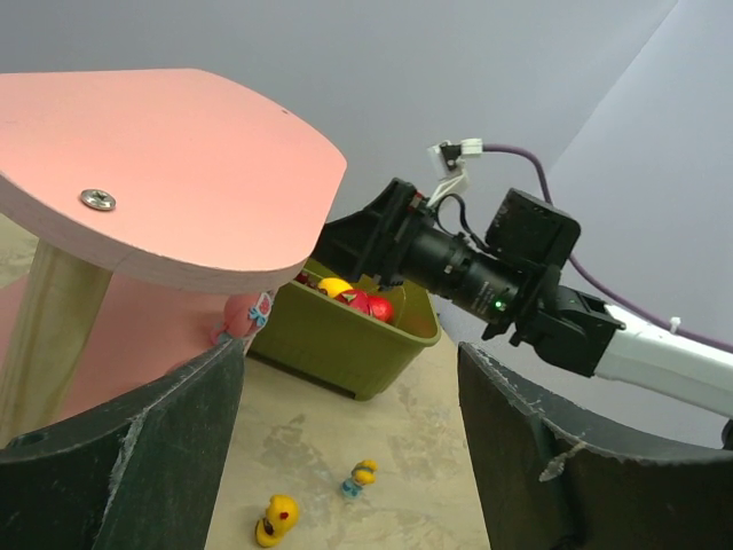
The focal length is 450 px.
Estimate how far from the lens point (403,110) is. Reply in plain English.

Estimated at 0.847 metres.

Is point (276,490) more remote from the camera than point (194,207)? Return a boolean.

true

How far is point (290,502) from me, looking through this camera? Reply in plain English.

0.472 metres.

